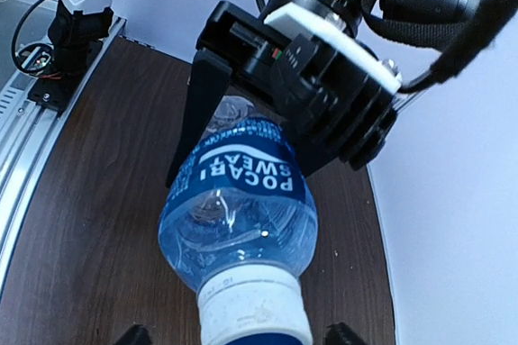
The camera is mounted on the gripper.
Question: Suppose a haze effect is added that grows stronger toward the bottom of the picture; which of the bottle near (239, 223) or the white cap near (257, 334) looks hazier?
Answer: The white cap

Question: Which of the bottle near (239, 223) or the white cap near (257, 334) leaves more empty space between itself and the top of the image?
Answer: The white cap

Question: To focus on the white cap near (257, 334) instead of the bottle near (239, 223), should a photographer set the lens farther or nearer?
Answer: Nearer

